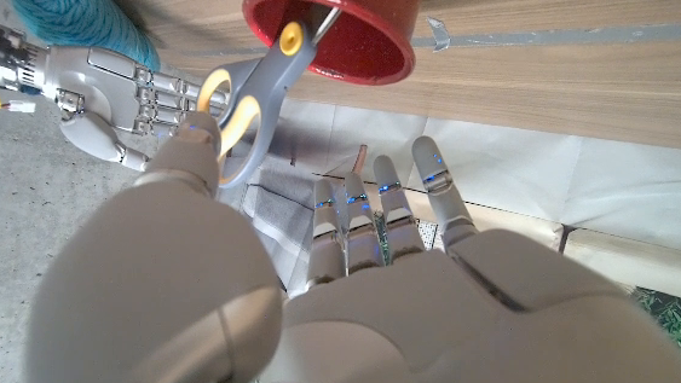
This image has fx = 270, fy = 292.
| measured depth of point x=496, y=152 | 47.6 centimeters |
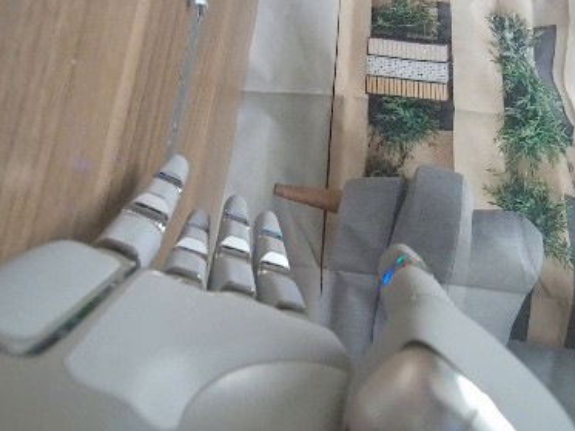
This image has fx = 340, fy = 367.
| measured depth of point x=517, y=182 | 47.3 centimeters |
